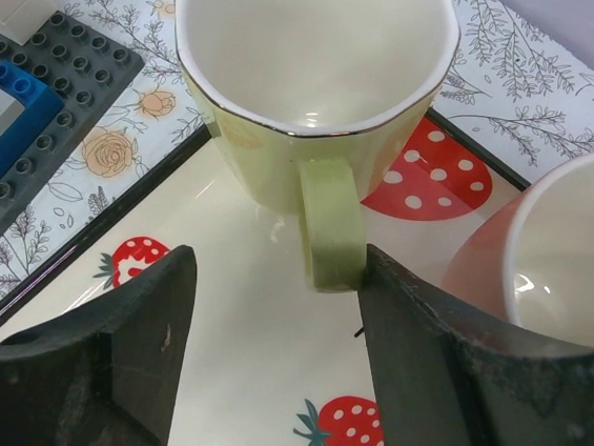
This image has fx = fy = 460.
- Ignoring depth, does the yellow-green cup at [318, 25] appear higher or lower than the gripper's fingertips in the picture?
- Higher
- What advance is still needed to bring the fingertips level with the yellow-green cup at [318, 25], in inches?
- About 2.9 in
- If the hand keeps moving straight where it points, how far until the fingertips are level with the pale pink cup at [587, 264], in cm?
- About 1.1 cm
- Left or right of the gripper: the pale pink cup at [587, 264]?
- Right
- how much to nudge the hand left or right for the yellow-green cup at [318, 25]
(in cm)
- Right by 1.6 cm
